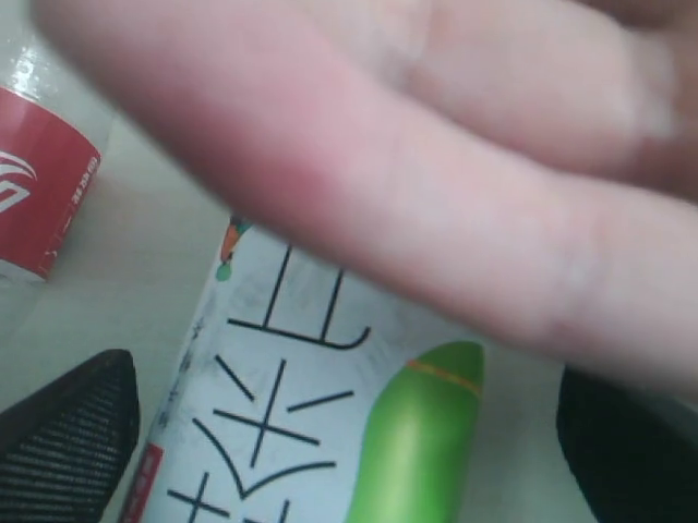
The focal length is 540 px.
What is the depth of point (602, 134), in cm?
6.5
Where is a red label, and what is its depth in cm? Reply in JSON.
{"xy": [49, 162], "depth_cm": 16.6}
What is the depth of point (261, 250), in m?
0.11
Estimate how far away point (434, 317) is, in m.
0.10
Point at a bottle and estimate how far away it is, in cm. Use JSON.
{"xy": [55, 120], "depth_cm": 16.7}
